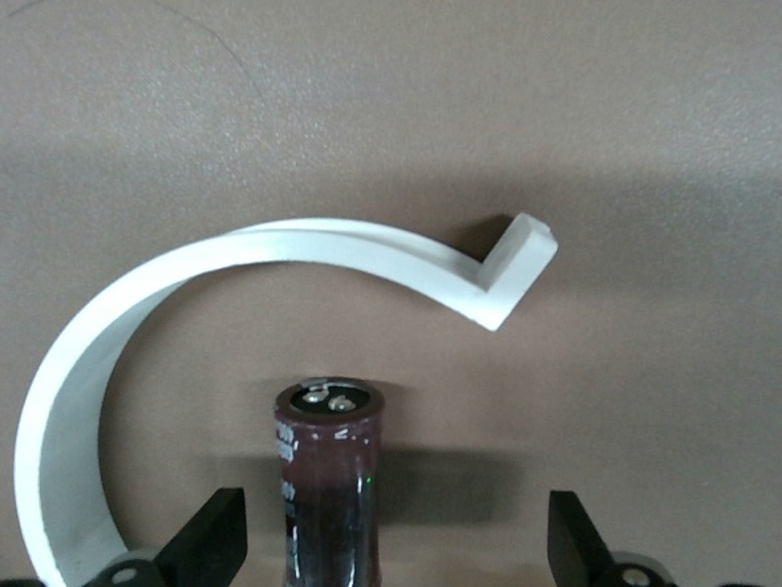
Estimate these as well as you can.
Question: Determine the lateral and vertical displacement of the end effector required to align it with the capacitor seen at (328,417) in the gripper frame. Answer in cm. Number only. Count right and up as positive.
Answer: -1.5, +4.1

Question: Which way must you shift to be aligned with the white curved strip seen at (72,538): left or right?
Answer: left

